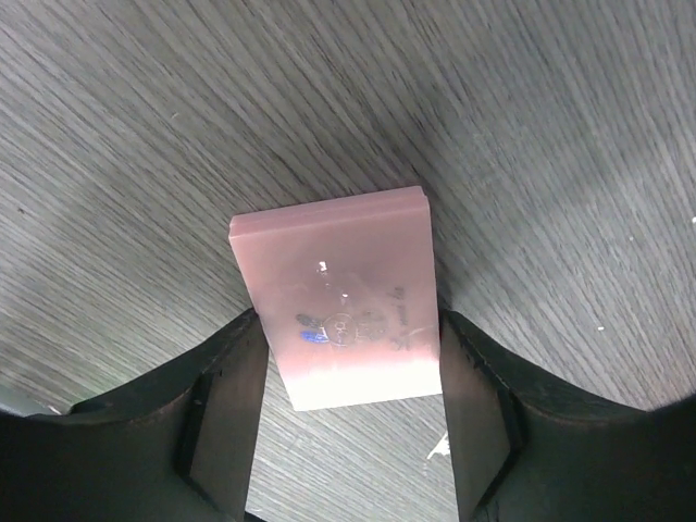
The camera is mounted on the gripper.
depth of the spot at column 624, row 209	0.130m.
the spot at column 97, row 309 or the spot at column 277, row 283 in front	The spot at column 277, row 283.
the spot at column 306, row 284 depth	0.126m.
